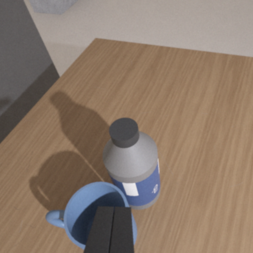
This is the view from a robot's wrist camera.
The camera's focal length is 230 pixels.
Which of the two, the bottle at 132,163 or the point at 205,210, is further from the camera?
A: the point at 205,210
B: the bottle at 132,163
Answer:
A: the point at 205,210
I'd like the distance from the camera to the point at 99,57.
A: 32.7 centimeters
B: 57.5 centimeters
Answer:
B: 57.5 centimeters
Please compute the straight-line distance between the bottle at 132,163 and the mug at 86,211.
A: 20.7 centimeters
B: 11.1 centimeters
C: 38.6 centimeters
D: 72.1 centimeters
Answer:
B: 11.1 centimeters
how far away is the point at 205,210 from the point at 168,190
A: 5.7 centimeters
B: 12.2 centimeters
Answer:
A: 5.7 centimeters
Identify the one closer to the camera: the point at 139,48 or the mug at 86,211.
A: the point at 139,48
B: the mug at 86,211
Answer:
B: the mug at 86,211
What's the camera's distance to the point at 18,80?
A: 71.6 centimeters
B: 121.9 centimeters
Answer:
A: 71.6 centimeters
